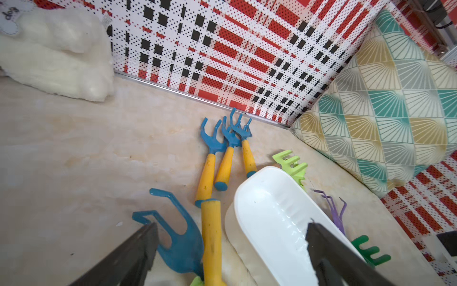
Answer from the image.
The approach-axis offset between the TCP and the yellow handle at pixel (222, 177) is 18 centimetres.
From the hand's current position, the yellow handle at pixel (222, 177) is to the left.
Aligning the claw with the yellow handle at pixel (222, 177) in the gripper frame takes 1 centimetre left and 10 centimetres down.
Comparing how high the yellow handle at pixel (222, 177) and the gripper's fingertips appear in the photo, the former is higher.
